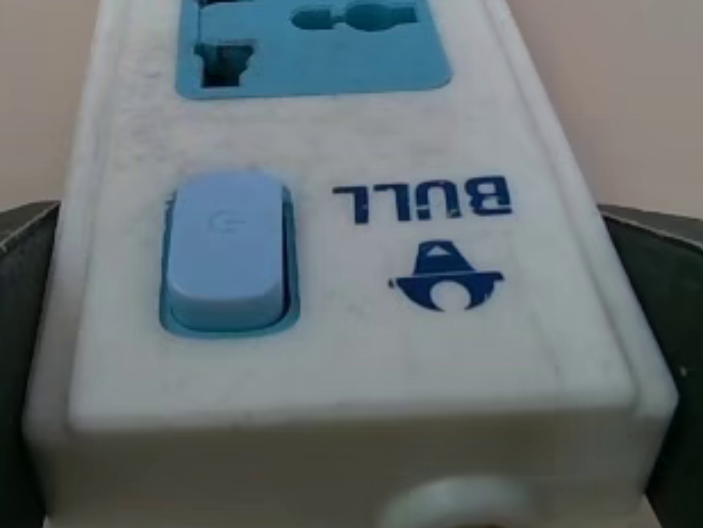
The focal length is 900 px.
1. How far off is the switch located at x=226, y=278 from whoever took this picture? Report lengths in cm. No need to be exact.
8 centimeters
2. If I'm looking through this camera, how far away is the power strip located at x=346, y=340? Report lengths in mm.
76 millimeters
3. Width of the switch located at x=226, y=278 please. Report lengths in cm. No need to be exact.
1 centimeter
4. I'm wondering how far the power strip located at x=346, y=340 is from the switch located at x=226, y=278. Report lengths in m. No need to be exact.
0.01 meters
